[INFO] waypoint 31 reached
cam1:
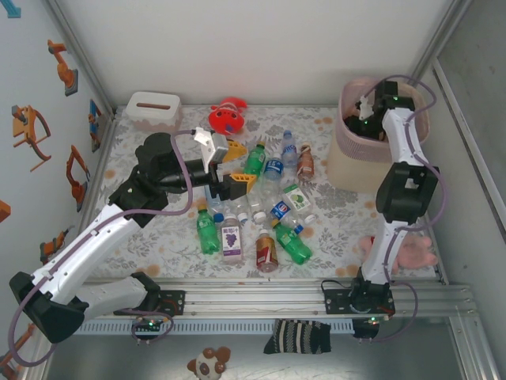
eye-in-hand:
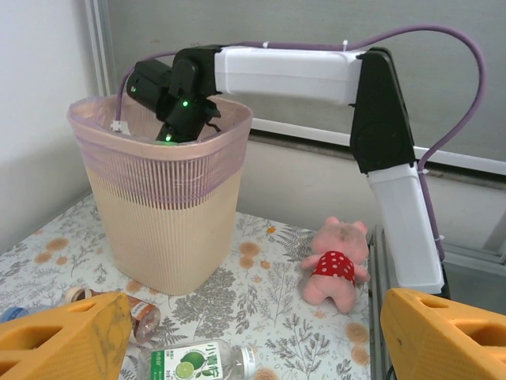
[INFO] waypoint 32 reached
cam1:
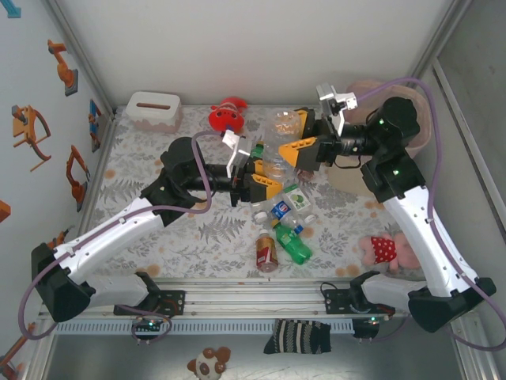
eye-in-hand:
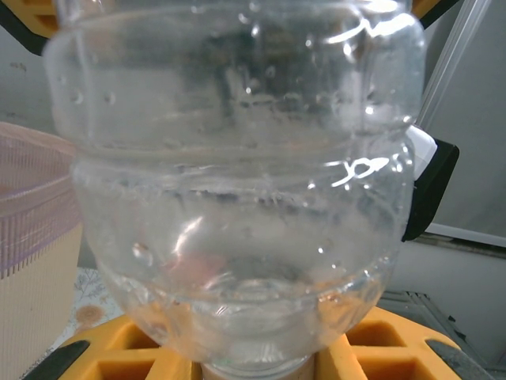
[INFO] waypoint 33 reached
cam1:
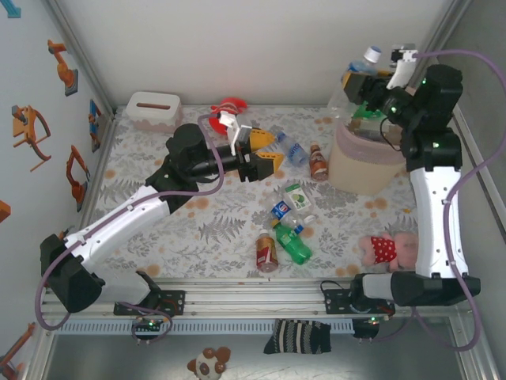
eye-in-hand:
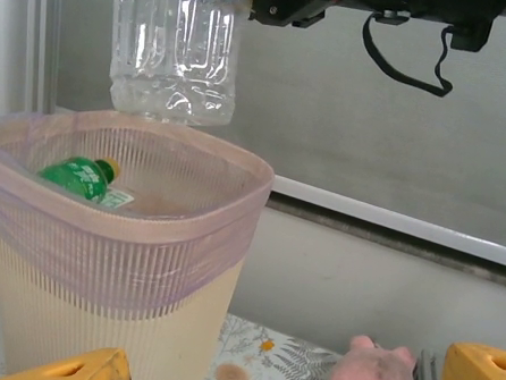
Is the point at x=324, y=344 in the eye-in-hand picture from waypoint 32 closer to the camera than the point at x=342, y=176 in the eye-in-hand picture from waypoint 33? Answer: yes
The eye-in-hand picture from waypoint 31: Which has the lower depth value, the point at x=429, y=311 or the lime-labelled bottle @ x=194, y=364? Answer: the point at x=429, y=311
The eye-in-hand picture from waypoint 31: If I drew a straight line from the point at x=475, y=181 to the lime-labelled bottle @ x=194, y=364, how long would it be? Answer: around 71.6 cm
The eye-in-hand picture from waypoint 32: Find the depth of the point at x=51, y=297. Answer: around 43.9 cm
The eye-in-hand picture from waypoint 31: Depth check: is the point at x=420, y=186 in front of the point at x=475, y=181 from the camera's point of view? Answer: yes
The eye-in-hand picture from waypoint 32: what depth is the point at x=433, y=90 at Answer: around 65.6 cm
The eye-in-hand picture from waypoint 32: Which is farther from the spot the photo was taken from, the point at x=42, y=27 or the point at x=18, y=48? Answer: the point at x=18, y=48
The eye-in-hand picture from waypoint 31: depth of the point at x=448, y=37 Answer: around 59.5 cm
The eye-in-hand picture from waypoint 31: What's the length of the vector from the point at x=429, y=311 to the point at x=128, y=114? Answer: around 58.2 cm
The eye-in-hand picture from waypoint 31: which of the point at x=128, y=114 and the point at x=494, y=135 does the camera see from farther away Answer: the point at x=494, y=135
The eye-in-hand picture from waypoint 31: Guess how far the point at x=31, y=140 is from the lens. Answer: around 67.4 cm
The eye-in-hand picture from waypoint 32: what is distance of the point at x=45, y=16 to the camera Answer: around 7.6 cm
